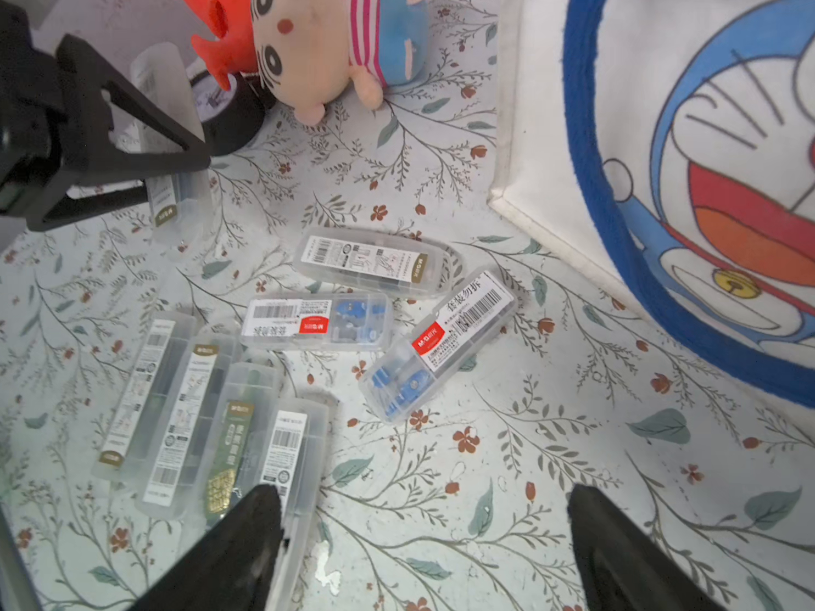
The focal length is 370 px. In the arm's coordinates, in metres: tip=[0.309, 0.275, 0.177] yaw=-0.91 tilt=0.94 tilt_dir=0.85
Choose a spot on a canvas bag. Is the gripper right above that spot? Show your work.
Canvas bag: pixel (759, 148)
Where the gripper would land: (491, 500)
Error right in the picture ≈ 0.118 m
Error up in the picture ≈ 0.108 m
Picture right, in the arm's axes = (cos(yaw), sin(yaw)) = (cos(-0.91), sin(-0.91)) = (0.614, -0.790)
Picture up, in the arm's axes = (-sin(yaw), cos(yaw)) = (0.790, 0.614)
Move = error right * picture right + error up * picture up = 0.118 * (0.614, -0.790) + 0.108 * (0.790, 0.614) = (0.158, -0.027) m
New position = tip + move = (0.309, 0.275) + (0.158, -0.027) = (0.467, 0.248) m
Length of the move = sqrt(0.158^2 + (-0.027)^2) = 0.160 m
Lined up (within 0.02 m)? 0.160 >= 0.02, so no
